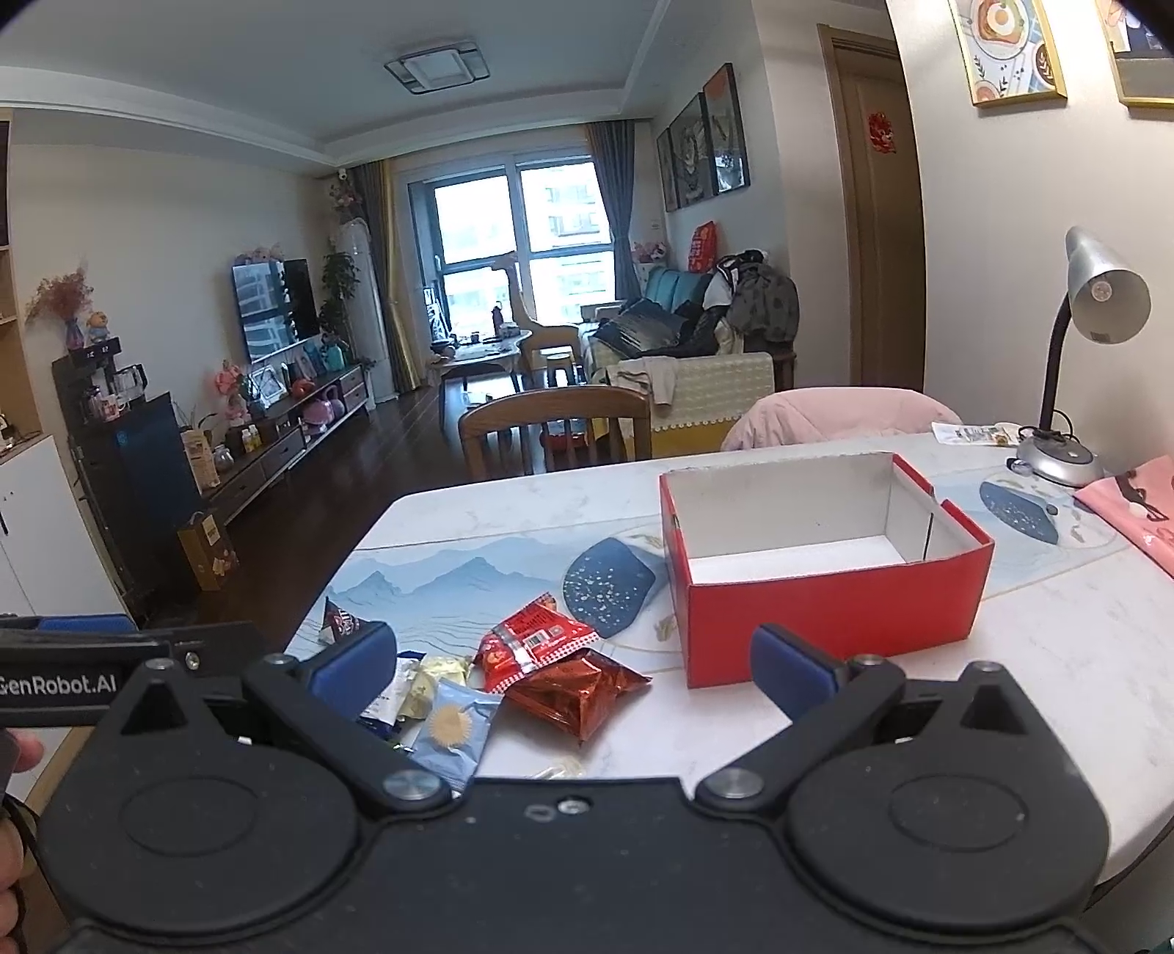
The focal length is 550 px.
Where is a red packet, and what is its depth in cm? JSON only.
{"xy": [536, 637], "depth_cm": 43.9}
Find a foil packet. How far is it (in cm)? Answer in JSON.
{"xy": [450, 743], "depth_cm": 37.5}
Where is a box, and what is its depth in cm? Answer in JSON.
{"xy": [210, 551], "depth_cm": 204.9}
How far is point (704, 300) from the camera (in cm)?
249.8
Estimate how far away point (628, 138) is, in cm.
406.5
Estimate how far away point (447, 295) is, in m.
4.909
